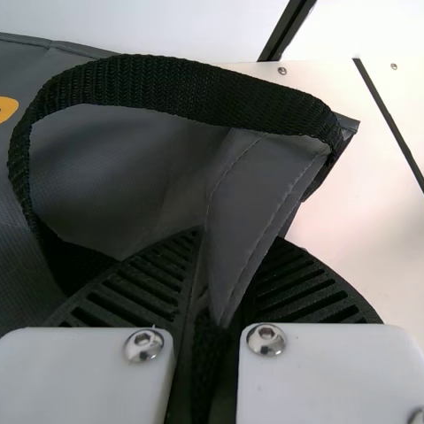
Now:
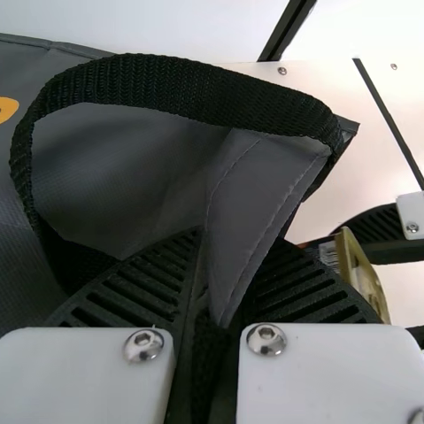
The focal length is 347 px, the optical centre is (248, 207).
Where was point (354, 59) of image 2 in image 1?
[354, 59]
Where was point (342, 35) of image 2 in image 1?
[342, 35]
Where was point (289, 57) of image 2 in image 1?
[289, 56]
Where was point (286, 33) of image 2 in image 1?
[286, 32]
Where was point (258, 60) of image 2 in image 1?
[258, 60]
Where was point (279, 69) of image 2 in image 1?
[279, 69]
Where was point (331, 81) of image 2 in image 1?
[331, 81]
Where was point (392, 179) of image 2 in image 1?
[392, 178]
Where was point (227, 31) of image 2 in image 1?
[227, 30]
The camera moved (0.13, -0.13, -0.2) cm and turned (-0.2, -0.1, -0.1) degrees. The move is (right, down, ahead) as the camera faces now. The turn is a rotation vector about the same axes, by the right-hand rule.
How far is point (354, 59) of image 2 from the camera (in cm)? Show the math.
Same point in image 1: (354, 59)
Lens distortion: small
With the camera's turn undone = (354, 59) rotated by (0.2, 0.1, 0.1) degrees = (355, 58)
Shift in x = 355 - 354 = 1 px, too small to triangulate
Depth ≈ 60.0 cm
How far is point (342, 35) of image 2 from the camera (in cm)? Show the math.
Same point in image 1: (342, 35)
Lens distortion: small
With the camera's turn undone = (342, 35) rotated by (0.2, 0.1, 0.1) degrees = (343, 34)
Shift in x = 343 - 342 = 1 px, too small to triangulate
Depth ≈ 52.9 cm
